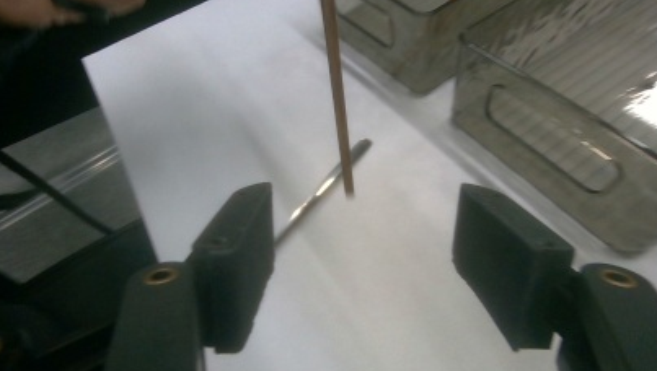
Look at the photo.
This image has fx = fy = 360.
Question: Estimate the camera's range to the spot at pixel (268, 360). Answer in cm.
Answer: 20.8 centimeters.

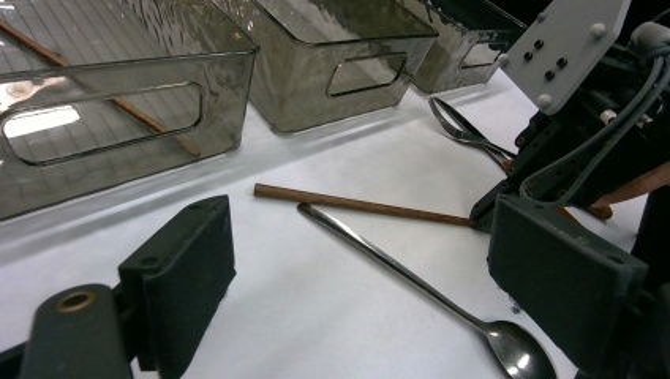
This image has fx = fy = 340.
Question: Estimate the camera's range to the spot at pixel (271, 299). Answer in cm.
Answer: 17.7 centimeters.

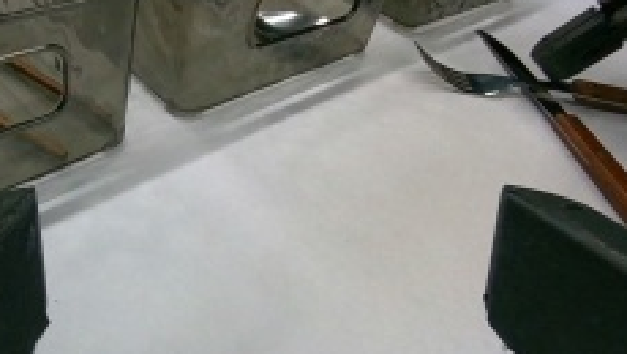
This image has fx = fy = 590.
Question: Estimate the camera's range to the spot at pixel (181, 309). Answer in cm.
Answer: 20.3 centimeters.

